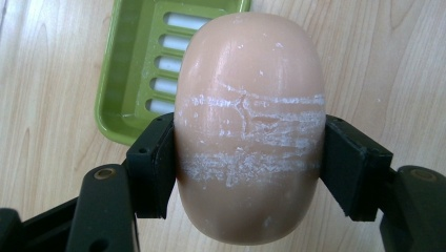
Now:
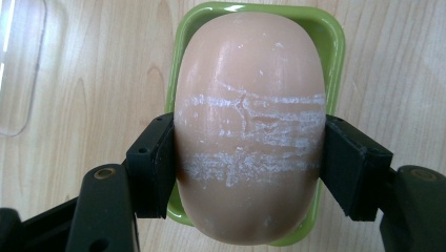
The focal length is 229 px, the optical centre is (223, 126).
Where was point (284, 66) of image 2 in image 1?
moved
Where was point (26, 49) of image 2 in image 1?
out of view
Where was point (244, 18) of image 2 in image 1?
moved
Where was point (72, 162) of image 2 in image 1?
[33, 99]
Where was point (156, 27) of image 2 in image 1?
out of view
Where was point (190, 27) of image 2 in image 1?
out of view
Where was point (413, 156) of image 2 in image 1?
hidden
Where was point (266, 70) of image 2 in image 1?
moved
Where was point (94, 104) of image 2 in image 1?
[55, 48]
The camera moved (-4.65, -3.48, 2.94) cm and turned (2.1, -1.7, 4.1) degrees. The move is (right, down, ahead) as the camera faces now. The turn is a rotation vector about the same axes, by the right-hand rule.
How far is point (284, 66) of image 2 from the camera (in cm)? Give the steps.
Match in image 1: it moved, so can't triangulate
Estimated depth ≈ 7.0 cm
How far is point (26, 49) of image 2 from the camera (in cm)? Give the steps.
Match in image 1: out of view, so can't triangulate
Estimated depth ≈ 19.1 cm
